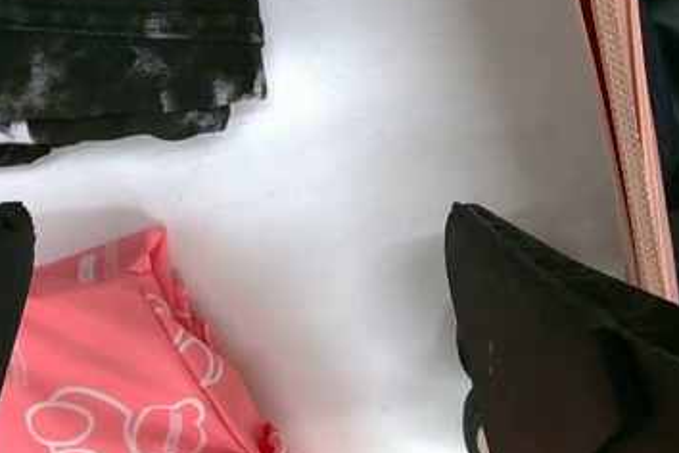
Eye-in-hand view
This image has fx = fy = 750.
1. Which vertical edge of the picture, left or right, is furthest from the pink paw-print package near (125, 432)?
right
2. Is a left pan the correct fix for the pink paw-print package near (125, 432) being off-centre?
yes
